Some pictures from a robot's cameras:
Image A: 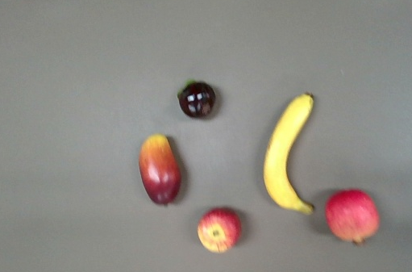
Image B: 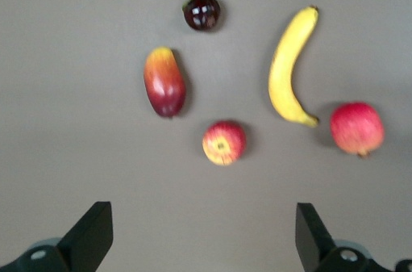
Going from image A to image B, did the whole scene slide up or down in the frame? up
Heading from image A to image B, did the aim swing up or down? down
